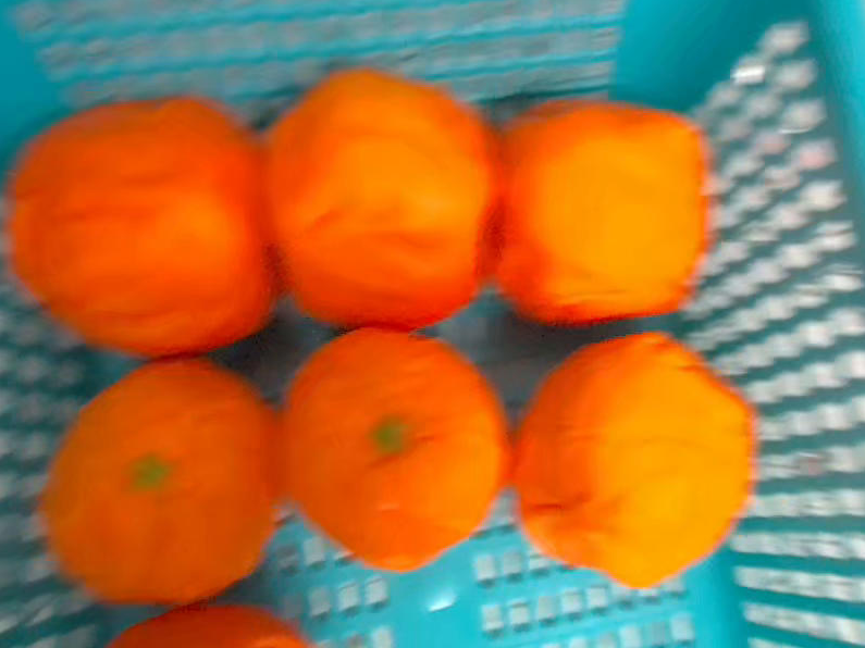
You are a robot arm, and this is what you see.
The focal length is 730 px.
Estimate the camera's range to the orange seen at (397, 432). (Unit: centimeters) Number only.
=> 19.8
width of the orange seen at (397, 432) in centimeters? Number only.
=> 6.3
